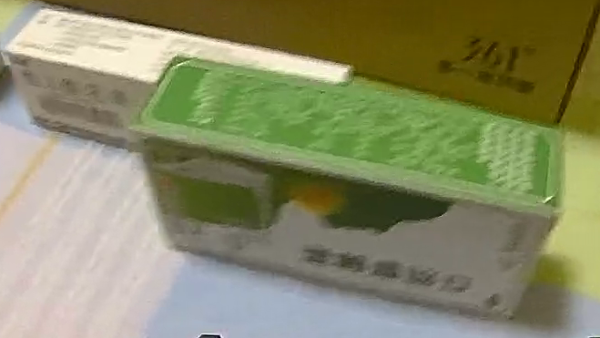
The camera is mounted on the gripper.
Next: overall length of the green-topped box.
114 millimetres.
How far back from the lens is the green-topped box?
172 millimetres.
